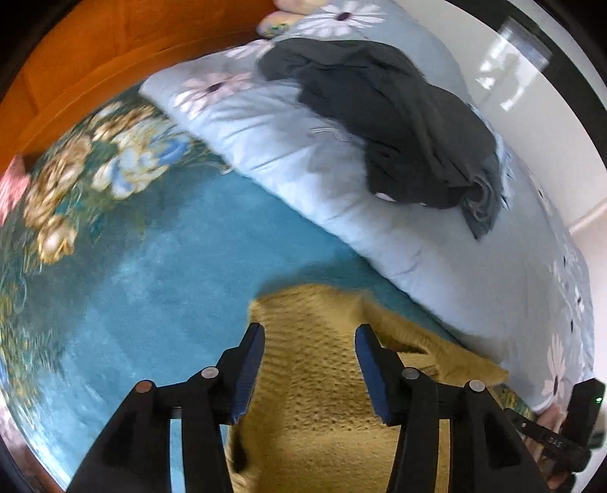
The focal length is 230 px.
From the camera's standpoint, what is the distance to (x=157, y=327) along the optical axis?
218 mm

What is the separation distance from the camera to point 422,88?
10.03 inches

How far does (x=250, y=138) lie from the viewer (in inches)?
10.54

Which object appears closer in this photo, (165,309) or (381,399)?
(381,399)

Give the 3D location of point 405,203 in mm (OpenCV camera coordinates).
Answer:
(146, -86, 310)

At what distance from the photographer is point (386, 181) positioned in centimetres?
28.6

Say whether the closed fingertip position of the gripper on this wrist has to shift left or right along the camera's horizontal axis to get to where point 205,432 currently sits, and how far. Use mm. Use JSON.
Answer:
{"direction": "left", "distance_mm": 27}

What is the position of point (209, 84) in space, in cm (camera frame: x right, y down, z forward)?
(-16.3, -30.7, 29.0)

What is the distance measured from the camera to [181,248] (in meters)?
0.26

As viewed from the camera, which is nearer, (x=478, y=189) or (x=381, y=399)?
(x=381, y=399)

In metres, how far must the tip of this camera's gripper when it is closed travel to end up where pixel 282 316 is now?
0.12

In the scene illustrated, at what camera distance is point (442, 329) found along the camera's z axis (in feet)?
0.94

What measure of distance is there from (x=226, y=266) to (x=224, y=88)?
300 millimetres

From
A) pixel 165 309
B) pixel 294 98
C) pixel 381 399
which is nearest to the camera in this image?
pixel 381 399

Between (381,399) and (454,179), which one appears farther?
(454,179)

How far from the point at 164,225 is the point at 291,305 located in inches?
7.59

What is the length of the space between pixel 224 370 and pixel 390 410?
6.0cm

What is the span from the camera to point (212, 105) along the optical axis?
0.27 meters

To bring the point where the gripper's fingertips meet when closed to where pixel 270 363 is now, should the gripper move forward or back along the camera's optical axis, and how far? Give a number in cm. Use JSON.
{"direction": "forward", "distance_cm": 9.1}

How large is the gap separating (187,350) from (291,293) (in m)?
0.13

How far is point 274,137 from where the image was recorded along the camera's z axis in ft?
0.88

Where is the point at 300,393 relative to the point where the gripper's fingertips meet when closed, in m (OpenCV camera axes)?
(-0.005, 0.097, 0.081)

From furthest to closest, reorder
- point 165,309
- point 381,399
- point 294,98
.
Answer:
1. point 294,98
2. point 165,309
3. point 381,399

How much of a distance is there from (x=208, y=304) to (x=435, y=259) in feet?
0.91

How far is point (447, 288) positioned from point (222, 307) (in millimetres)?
275

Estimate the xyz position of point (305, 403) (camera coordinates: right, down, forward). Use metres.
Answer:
(0.000, 0.142, 0.207)

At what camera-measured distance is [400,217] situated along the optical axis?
0.29 metres
